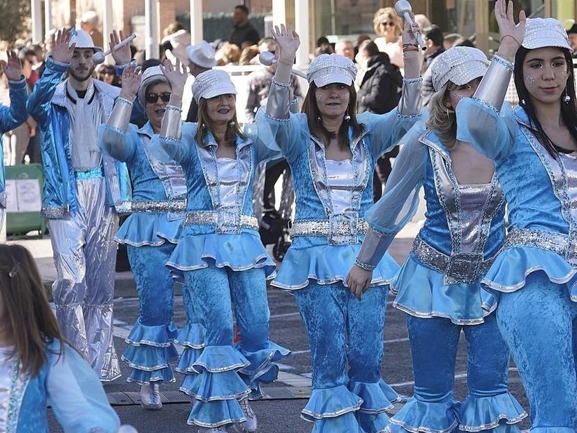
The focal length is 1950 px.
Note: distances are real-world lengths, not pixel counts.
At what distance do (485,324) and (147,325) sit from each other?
421 cm

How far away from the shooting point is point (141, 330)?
453 inches

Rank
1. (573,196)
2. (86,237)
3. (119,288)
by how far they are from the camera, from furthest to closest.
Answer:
1. (119,288)
2. (86,237)
3. (573,196)

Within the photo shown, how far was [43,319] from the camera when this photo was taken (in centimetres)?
564

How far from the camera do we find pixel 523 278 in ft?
22.2

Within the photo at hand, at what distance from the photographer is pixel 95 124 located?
1277cm

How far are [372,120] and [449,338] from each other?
171 centimetres

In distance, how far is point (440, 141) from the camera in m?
7.87

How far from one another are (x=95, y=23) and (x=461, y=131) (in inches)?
899

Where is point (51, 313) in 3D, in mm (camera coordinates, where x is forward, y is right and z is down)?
(5738, -693, 284)

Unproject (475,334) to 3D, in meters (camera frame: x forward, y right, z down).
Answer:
(7.68, 0.74, 0.46)

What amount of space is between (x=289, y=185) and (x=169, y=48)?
2.30 m

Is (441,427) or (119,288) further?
(119,288)

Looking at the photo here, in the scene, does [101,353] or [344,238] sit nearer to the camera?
[344,238]

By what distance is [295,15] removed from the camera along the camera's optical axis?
3153 centimetres

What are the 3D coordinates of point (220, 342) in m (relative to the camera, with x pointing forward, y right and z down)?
(10.08, -0.35, 0.65)

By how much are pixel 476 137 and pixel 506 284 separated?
20.6 inches

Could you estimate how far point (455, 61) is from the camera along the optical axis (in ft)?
25.8

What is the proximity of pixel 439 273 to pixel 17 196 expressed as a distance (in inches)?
551

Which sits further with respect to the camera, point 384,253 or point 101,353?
point 101,353

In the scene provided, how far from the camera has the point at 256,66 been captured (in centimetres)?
2413

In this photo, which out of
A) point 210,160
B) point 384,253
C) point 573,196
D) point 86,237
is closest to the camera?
point 573,196

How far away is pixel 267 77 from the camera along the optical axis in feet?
67.5
